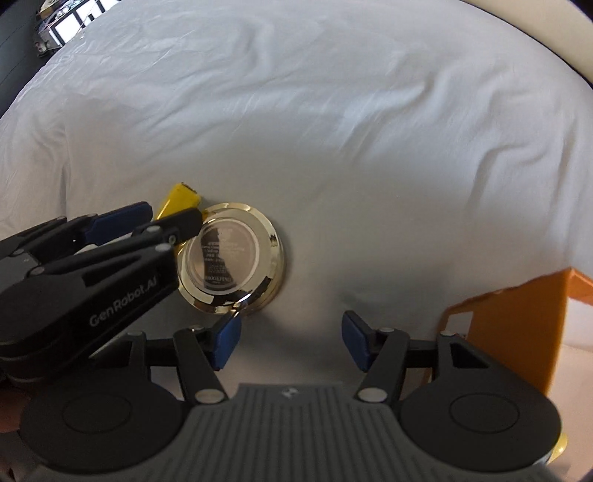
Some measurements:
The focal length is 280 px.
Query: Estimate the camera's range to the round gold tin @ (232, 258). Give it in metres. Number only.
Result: 0.169
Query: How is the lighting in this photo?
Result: The lighting is soft and rather dim, with bright reflections on the shiny metal rim.
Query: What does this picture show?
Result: It shows a black gripper with blue tips above a wrinkled grey cloth, with a round gold-rimmed object, a yellow item and an orange container nearby.
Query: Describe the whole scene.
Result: A black gripper with blue tips is held over a surface covered in wrinkled pale grey cloth. A round, shiny gold-rimmed object lies on the cloth with a yellow item beside it, partly hidden by a black arm marked GenRobot.AI. An orange box-like container with a pale inside stands at the lower right.
